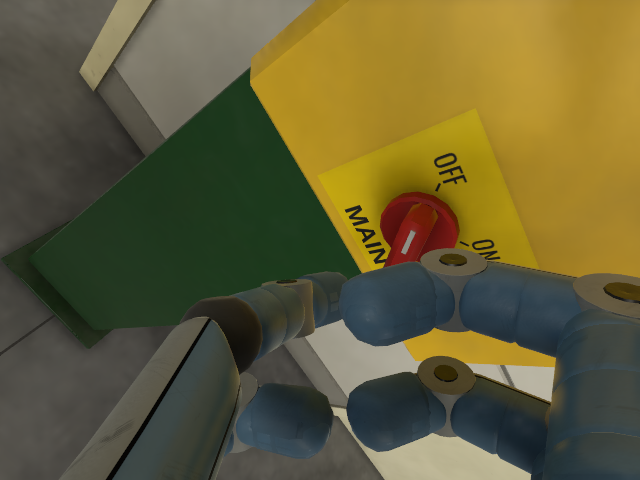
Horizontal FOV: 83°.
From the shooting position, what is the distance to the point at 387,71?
147mm

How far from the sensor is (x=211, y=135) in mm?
321

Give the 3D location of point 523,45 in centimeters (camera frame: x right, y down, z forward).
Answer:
(6.8, -6.5, 12.1)

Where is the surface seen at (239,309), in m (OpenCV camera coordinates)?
(-0.018, 0.015, 0.080)

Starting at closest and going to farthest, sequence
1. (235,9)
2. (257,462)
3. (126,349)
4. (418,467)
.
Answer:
(235,9), (126,349), (257,462), (418,467)

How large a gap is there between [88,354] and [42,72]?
2.579 feet

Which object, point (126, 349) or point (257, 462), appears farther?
point (257, 462)

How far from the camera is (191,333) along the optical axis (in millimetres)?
70

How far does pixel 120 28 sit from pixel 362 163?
1.005 metres

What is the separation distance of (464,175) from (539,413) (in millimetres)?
97

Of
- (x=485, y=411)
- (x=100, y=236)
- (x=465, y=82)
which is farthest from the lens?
(x=100, y=236)

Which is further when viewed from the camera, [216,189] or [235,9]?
[235,9]

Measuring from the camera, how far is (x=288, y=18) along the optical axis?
0.683 m

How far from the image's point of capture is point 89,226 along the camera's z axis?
22.74 inches

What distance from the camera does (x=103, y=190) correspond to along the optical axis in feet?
3.487

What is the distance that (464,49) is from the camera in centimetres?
13.0

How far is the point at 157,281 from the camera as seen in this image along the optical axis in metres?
0.567

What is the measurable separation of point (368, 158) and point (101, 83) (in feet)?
3.932

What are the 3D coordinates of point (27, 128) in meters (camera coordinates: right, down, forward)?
(-0.773, -0.295, 0.957)

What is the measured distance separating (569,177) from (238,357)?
13.5cm

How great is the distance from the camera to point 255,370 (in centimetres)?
131.9

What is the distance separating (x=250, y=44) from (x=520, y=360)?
77.2 centimetres

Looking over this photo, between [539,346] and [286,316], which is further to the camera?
[286,316]
